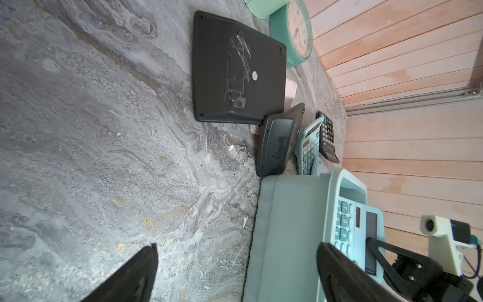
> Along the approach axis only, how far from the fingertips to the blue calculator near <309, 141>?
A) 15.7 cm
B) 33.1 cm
B
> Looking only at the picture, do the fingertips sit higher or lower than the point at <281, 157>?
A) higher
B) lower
B
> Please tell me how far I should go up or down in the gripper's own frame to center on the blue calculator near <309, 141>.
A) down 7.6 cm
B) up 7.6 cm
A
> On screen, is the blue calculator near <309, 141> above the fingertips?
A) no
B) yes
B
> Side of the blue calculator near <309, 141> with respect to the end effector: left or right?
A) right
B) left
A
